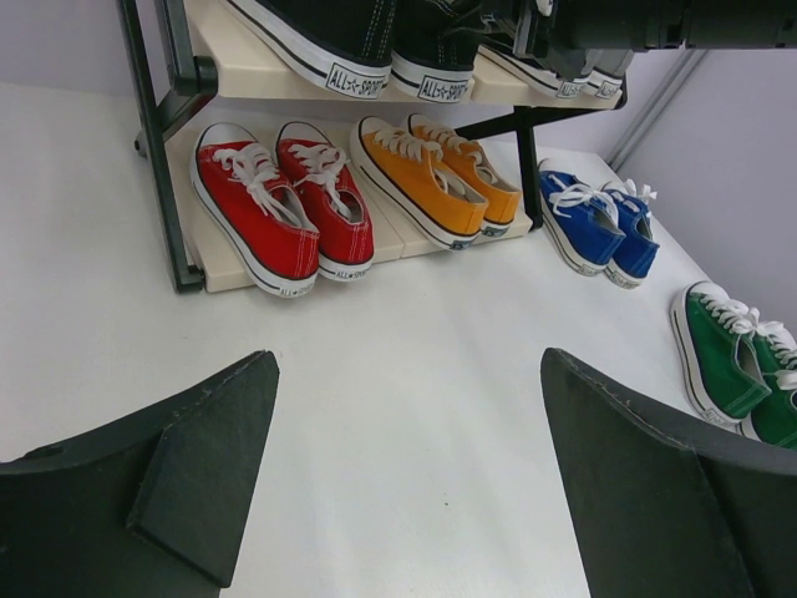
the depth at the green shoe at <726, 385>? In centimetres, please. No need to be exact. 57 centimetres.
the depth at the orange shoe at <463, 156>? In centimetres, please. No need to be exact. 64 centimetres.
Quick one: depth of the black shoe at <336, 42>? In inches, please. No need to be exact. 12 inches.
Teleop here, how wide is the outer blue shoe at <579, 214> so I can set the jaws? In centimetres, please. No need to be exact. 10 centimetres.
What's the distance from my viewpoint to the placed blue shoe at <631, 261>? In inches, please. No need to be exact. 27 inches.
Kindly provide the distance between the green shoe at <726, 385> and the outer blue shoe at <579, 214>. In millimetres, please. 297 millimetres.
